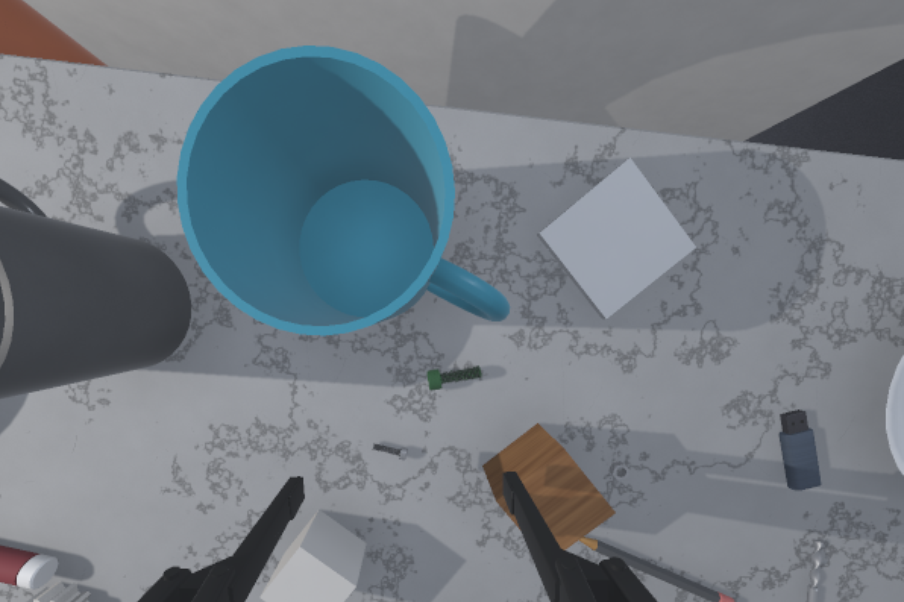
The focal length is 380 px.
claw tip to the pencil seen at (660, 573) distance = 18.9 cm.
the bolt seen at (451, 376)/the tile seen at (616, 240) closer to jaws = The bolt.
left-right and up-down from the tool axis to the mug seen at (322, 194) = 4.8 cm to the left and 14.6 cm up.
